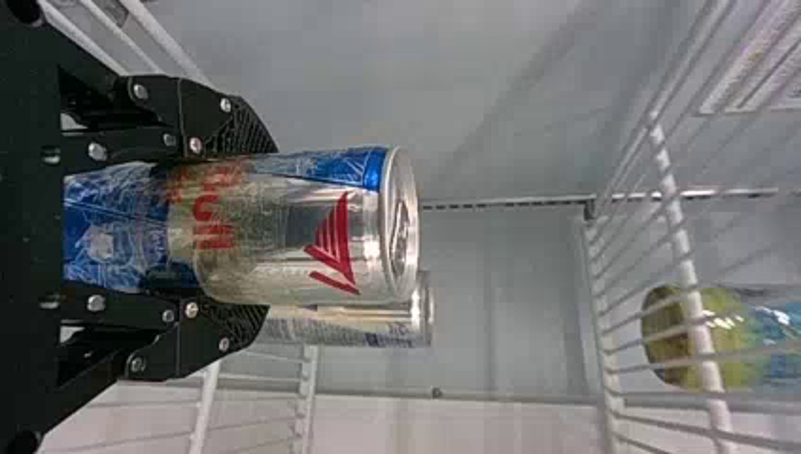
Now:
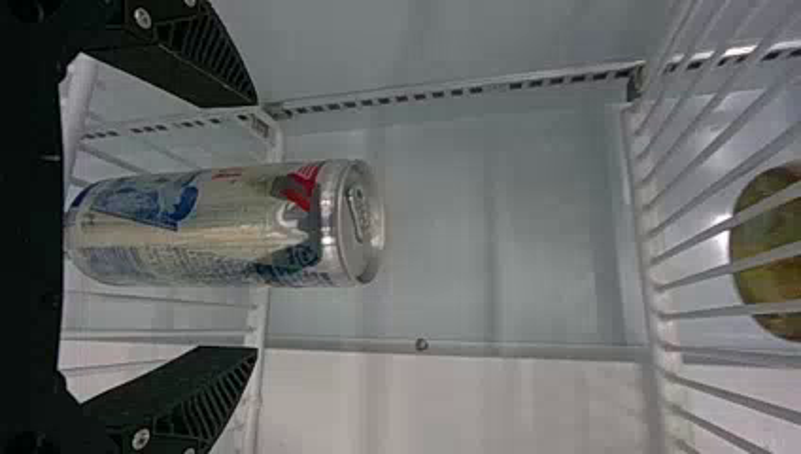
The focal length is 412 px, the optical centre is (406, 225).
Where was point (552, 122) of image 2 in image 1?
[533, 228]
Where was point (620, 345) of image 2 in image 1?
[583, 394]
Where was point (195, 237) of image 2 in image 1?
[329, 313]
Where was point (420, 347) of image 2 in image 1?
[435, 394]
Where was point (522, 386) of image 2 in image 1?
[514, 424]
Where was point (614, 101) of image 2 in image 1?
[579, 217]
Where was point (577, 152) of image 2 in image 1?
[551, 251]
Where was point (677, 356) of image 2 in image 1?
[621, 400]
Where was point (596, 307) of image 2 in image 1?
[566, 366]
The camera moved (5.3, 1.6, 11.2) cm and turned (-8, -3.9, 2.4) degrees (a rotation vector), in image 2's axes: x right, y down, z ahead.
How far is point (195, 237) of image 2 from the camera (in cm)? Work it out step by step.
Same point in image 1: (329, 313)
Lens distortion: small
Corrected for the turn = (329, 313) rotated by (8, 3.9, -2.4) degrees = (361, 256)
Disparity in x = 361 - 195 = 166 px
Pixels from centre = 361 - 406 = -45 px
Depth = (focal length * move right - pixels from centre * move ahead) / disparity = (412 * 5.3 - (-45) * 11.2) / 166 = (2183.6 - (-504)) / 166 = 2687.6 / 166 = 16.2 cm
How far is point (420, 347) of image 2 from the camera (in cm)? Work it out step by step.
Same point in image 1: (435, 394)
Lens distortion: small
Corrected for the turn = (435, 394) rotated by (8, 3.9, -2.4) degrees = (467, 329)
Disparity in x = 467 - 420 = 47 px
Pixels from centre = 467 - 406 = 61 px
Depth = (focal length * move right - pixels from centre * move ahead) / disparity = (412 * 5.3 - 61 * 11.2) / 47 = (2183.6 - 683.2) / 47 = 1500.4 / 47 = 31.9 cm
